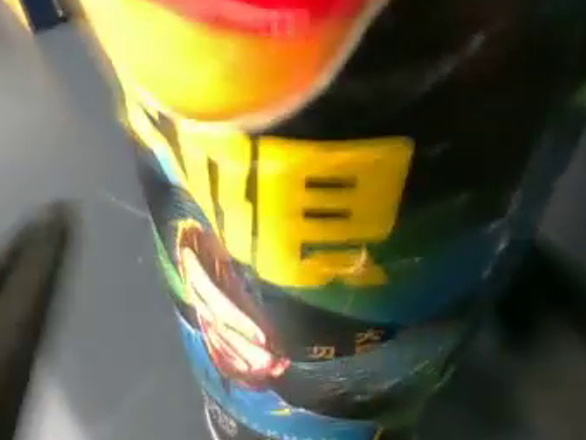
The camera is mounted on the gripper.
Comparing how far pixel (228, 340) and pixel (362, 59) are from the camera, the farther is pixel (228, 340).
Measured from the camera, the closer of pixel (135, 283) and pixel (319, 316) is pixel (319, 316).
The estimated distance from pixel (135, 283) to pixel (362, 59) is 18cm.
